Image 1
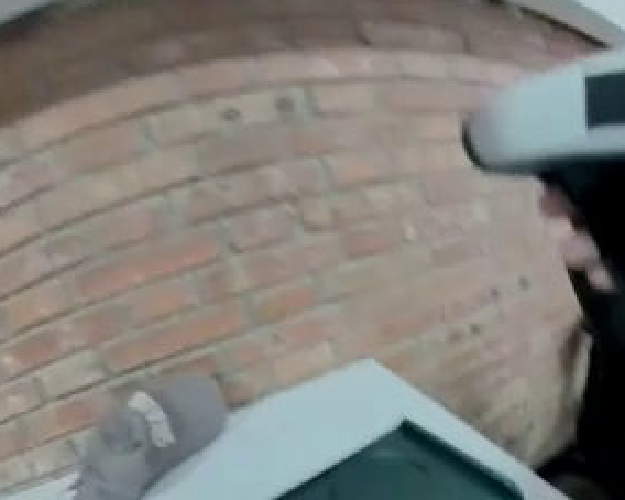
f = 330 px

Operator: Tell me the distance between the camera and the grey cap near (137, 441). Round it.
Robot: 0.33 m
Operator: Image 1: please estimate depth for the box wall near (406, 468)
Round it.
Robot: 0.23 m
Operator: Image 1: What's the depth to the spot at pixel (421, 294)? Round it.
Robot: 0.63 m
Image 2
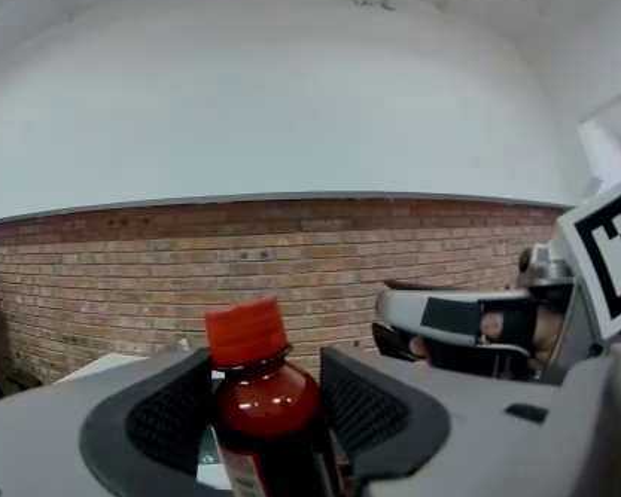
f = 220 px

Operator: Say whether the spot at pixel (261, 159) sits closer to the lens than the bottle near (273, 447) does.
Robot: No
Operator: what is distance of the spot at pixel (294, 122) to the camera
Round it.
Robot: 0.86 m
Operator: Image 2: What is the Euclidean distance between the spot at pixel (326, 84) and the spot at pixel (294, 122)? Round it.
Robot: 0.28 m
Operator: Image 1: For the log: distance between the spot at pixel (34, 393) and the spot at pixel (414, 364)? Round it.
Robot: 0.70 m
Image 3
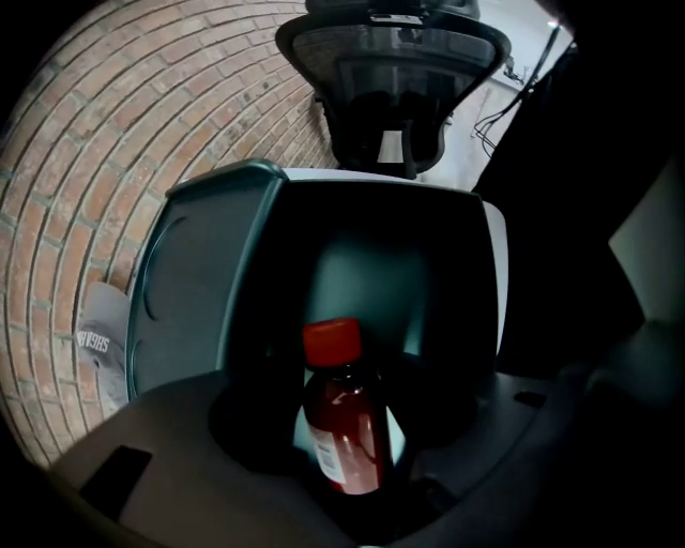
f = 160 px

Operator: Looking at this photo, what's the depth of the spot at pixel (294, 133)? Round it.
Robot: 0.57 m
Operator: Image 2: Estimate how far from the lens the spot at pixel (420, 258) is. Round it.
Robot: 1.08 m
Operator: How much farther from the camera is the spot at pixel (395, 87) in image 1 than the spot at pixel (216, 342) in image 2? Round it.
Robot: 0.50 m
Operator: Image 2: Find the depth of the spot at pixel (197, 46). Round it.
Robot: 0.80 m
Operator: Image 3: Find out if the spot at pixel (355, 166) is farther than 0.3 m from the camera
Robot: Yes
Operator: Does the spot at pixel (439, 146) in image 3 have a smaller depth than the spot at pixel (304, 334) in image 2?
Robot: Yes
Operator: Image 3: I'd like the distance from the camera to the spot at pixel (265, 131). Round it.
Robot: 0.44 m
